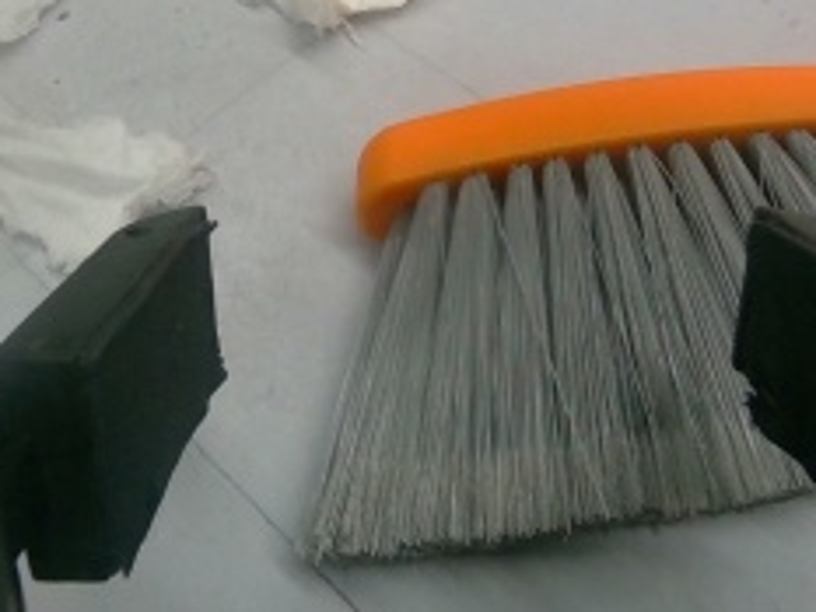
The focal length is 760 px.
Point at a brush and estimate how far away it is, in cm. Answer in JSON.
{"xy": [548, 421], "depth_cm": 11.9}
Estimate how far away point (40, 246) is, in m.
0.147
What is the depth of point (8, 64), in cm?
17.2
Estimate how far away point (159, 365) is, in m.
0.078
